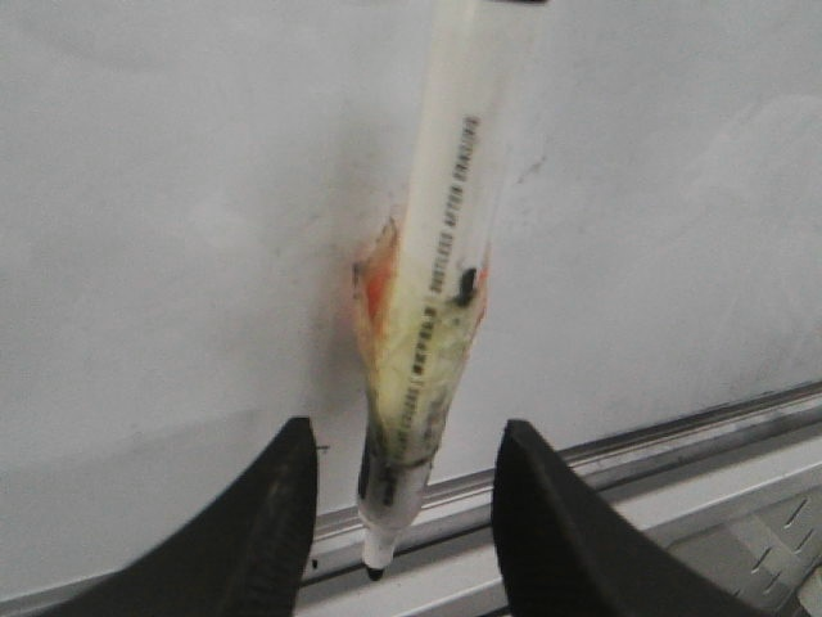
[INFO] fingertip-to-whiteboard @ <207, 154> distance: 6.4 centimeters
